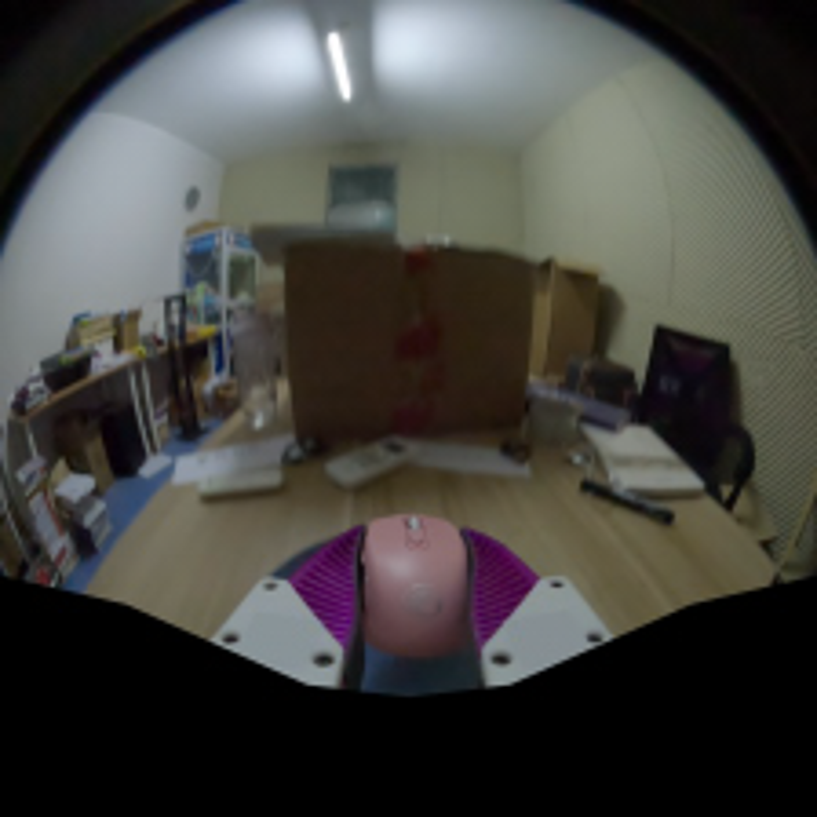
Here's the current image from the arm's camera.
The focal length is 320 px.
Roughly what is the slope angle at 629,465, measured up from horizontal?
2°.
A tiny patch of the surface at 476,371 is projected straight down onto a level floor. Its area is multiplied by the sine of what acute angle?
1°.
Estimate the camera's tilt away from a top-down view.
71°.
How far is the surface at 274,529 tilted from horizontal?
0°.
